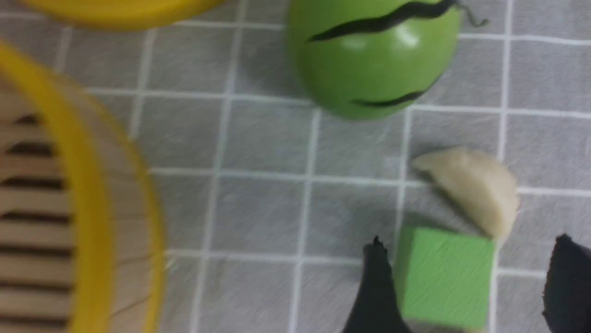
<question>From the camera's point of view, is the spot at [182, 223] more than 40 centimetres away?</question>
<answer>No</answer>
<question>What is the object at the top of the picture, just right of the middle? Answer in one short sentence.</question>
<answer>It is a round green object with dark wavy stripes, like a toy watermelon.</answer>
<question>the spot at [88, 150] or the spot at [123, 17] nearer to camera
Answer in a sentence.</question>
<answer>The closer one is the spot at [88, 150].</answer>
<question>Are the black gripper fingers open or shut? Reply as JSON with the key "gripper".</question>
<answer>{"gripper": "open"}</answer>
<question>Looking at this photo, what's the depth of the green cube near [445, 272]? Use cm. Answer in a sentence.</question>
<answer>It's about 18.1 centimetres away.</answer>
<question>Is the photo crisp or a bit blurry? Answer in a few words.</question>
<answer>A bit blurry</answer>
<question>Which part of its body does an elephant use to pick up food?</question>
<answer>An elephant picks up food with its trunk.</answer>
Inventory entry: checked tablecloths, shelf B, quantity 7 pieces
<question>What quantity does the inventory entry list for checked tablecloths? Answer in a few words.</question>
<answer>7 pieces</answer>
